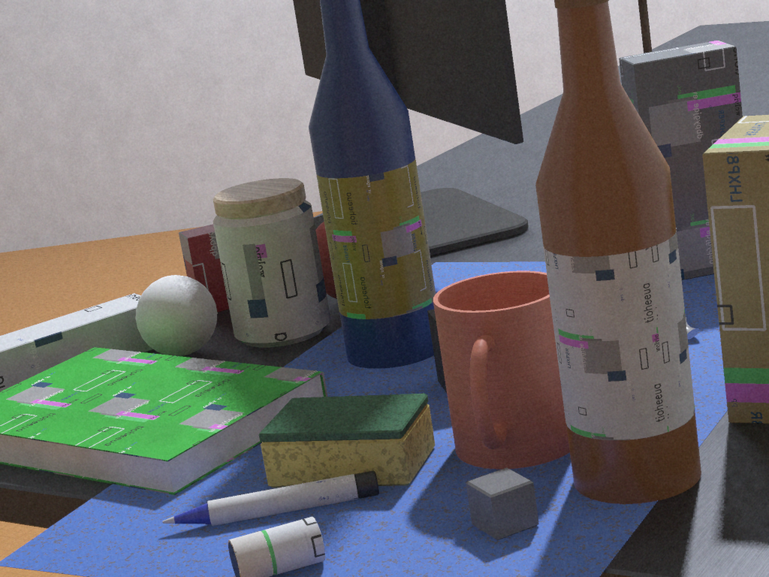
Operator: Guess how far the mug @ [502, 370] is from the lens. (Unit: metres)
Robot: The camera is 0.982 metres from the mug @ [502, 370].
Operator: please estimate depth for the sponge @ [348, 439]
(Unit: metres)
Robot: Depth: 1.000 metres.
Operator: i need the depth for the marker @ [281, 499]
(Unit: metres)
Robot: 0.981 metres.
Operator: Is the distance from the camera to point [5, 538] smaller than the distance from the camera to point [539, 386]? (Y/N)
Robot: N
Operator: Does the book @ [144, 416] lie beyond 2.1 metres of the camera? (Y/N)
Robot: N
